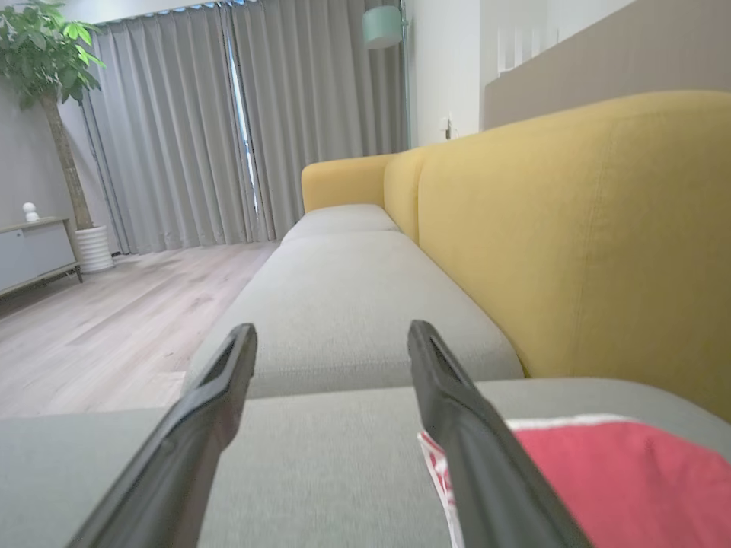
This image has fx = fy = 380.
farther target (point (x=442, y=33), point (x=328, y=403)) ... Point (x=442, y=33).
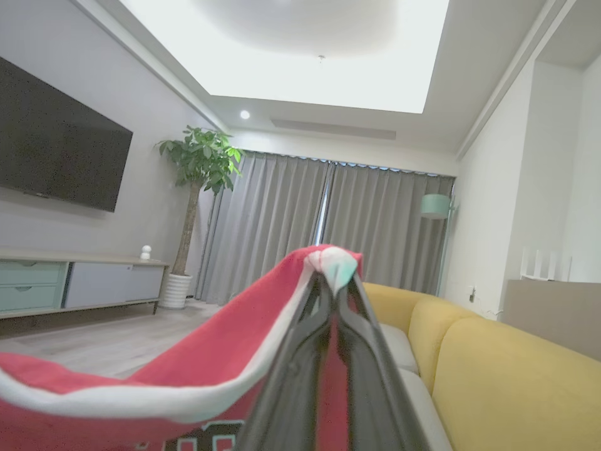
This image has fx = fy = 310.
farther target (point (x=550, y=48), point (x=352, y=185)) ... Point (x=352, y=185).
